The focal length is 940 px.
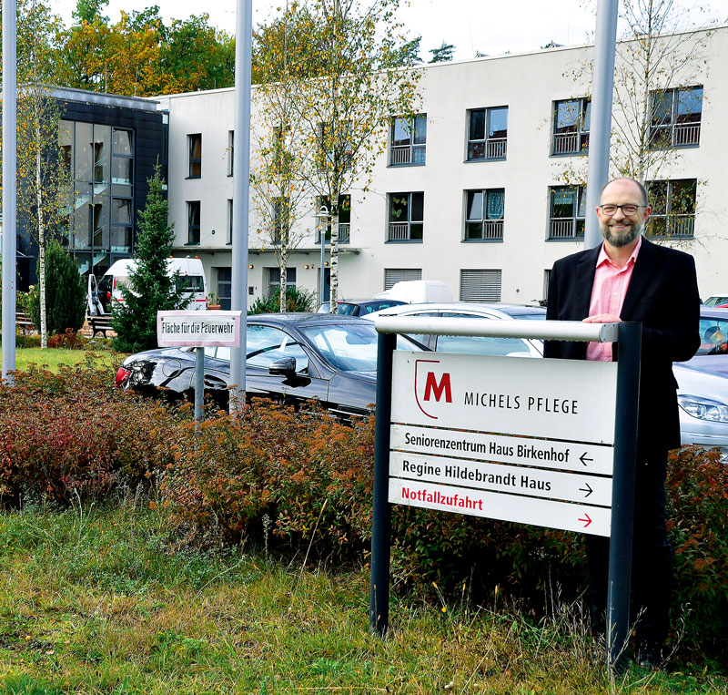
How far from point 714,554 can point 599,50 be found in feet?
12.1

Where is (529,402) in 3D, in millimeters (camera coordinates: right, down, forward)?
(637, 210, 3607)

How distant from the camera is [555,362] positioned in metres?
3.55

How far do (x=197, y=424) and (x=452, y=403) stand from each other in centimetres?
249

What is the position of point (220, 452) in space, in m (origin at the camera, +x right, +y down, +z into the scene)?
(-0.85, 0.62, 5.53)

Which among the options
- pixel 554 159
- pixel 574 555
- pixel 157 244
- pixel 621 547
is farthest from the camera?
pixel 554 159

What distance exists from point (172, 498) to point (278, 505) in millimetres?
795

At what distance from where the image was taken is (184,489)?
17.9ft

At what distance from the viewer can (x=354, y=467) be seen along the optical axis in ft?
15.9

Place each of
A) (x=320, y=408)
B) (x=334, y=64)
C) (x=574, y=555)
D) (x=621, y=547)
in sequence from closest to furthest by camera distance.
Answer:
1. (x=621, y=547)
2. (x=574, y=555)
3. (x=320, y=408)
4. (x=334, y=64)

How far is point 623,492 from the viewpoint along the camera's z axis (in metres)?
3.39

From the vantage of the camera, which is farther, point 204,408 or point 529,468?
point 204,408

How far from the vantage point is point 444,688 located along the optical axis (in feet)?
11.6

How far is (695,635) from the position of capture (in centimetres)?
389

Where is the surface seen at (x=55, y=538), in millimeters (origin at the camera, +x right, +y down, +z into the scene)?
(-1873, 1162, 5691)

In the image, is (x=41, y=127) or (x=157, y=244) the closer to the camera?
(x=157, y=244)

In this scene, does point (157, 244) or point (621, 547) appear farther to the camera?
point (157, 244)

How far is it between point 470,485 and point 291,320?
5.46 meters

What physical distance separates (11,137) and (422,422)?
29.2ft

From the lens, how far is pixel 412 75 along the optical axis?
80.1ft

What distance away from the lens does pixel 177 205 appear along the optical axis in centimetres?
4734

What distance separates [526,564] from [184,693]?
1589mm

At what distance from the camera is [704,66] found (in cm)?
3073
